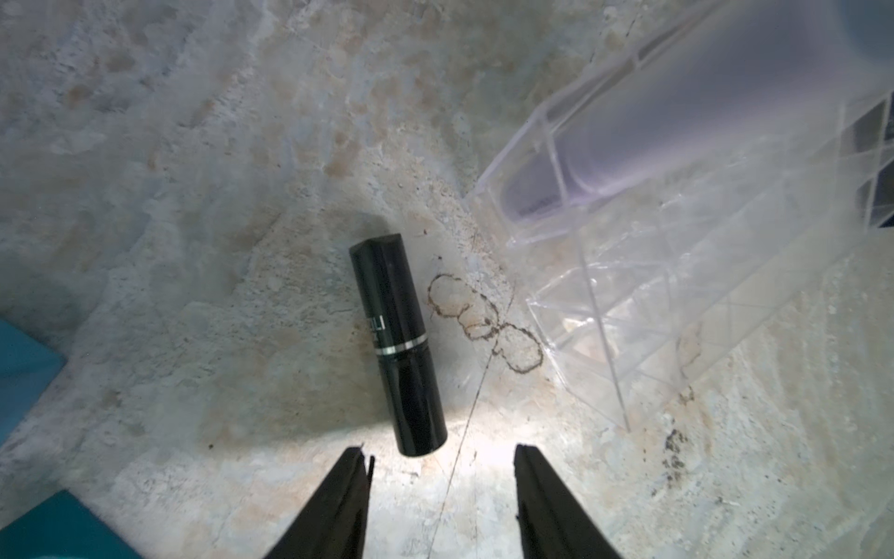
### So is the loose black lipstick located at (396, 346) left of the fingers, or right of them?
Left.

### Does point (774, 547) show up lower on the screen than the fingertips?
Yes.

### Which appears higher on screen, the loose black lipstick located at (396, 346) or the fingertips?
The loose black lipstick located at (396, 346).

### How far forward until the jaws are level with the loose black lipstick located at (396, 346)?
2.7 cm.

